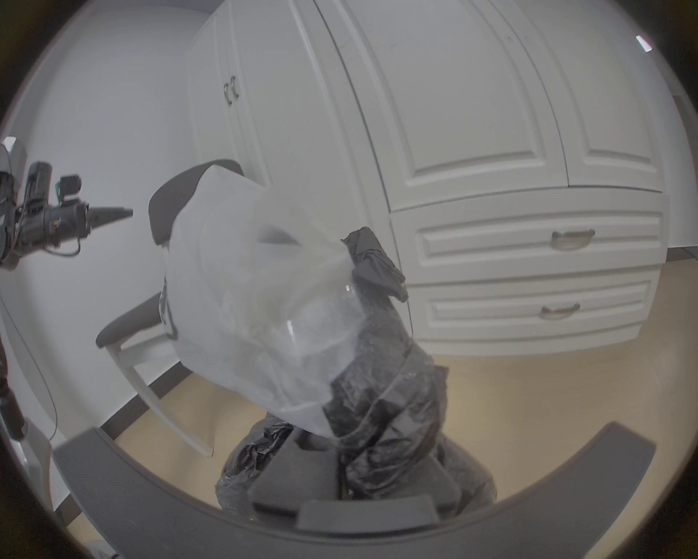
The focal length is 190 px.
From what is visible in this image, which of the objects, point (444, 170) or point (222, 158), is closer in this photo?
point (444, 170)

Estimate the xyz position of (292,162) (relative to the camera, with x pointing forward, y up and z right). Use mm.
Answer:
(460, 326, -157)

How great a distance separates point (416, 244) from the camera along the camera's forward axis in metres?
0.408

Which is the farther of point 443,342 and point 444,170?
point 443,342

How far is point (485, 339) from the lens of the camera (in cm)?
42.8

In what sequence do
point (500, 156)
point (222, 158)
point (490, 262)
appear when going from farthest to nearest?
point (222, 158), point (490, 262), point (500, 156)

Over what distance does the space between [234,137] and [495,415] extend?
1.122 meters

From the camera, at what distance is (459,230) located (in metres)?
0.353

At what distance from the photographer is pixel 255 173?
533mm

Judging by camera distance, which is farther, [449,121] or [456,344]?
[456,344]

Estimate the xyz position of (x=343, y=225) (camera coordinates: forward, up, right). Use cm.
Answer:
(48.0, 14.2, -1.5)

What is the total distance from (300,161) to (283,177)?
0.265ft

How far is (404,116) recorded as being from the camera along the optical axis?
307mm

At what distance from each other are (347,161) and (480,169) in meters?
0.292

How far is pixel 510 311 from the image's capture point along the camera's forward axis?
1.209 ft

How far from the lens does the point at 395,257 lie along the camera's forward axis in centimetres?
45.0

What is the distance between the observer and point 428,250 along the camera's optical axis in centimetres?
40.3

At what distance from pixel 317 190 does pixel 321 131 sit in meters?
0.150

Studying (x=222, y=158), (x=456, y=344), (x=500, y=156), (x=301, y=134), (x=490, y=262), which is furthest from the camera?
(x=222, y=158)

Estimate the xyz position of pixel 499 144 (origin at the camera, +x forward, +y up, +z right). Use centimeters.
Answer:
(25.2, 26.0, 28.9)

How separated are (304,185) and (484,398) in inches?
28.50

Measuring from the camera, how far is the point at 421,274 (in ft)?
1.420

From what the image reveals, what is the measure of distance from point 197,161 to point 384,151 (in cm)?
90.6
